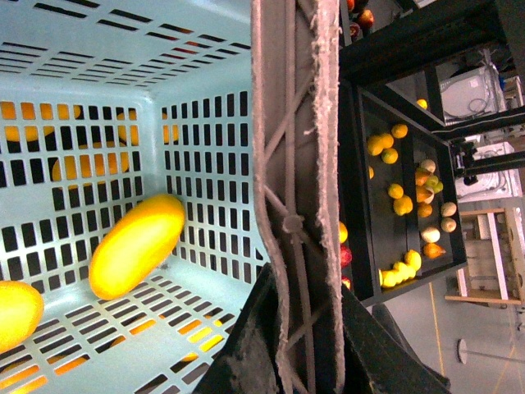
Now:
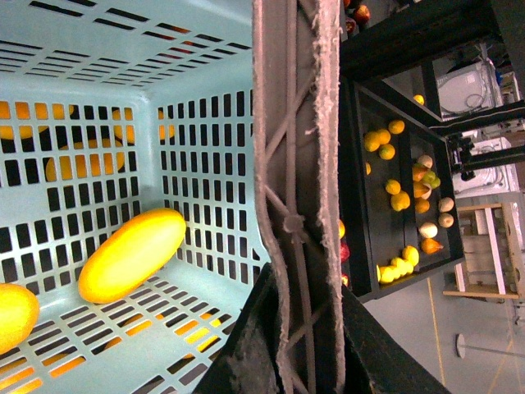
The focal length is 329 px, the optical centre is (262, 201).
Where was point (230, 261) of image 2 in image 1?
[234, 261]
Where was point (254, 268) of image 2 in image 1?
[258, 267]
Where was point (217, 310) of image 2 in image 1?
[220, 310]
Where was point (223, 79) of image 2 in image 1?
[226, 79]
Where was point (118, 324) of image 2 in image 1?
[122, 323]
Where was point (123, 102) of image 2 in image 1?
[127, 102]
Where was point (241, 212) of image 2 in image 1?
[244, 211]
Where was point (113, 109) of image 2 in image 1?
[117, 109]
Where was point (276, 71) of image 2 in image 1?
moved
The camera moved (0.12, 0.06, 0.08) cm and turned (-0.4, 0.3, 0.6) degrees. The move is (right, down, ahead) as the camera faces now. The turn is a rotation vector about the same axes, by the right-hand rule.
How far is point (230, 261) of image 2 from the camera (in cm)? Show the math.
In image 1: (234, 261)
Lens distortion: small
Corrected for the turn = (234, 261) rotated by (0.4, -0.3, -0.6) degrees = (233, 259)
Disparity in x = 233 - 230 = 3 px, too small to triangulate
Estimated depth: about 32.0 cm
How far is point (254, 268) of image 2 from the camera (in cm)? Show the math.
In image 1: (258, 267)
Lens distortion: small
Corrected for the turn = (258, 267) rotated by (0.4, -0.3, -0.6) degrees = (257, 265)
Disparity in x = 257 - 254 = 3 px, too small to triangulate
Estimated depth: about 30.5 cm
